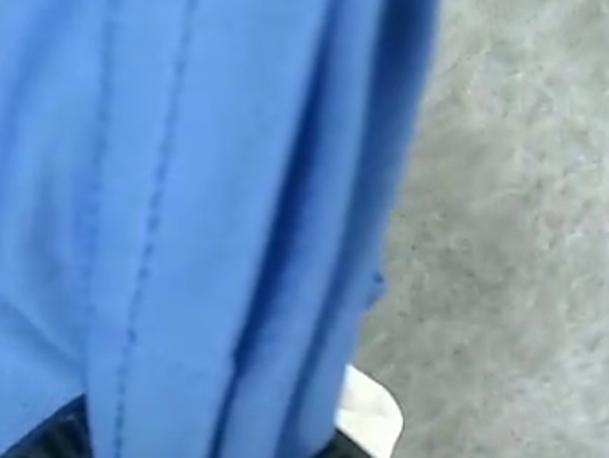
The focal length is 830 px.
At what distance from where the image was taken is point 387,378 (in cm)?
17.2

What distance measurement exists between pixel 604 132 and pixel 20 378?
130 millimetres

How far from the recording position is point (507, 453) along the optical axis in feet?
0.59

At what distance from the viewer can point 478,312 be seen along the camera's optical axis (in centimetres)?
17.7

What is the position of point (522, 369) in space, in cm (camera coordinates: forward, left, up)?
(18.0, -4.6, -3.0)

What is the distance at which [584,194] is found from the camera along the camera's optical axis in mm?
184

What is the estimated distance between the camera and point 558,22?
0.18m

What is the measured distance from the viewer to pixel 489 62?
17.7 centimetres

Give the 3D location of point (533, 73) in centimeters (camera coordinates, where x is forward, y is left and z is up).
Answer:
(18.0, -4.7, 3.2)

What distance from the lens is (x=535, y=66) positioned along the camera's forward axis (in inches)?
7.08

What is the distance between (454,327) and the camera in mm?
176

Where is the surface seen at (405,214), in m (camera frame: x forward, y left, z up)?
(0.173, -0.021, 0.003)

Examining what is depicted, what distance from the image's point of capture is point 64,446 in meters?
0.11
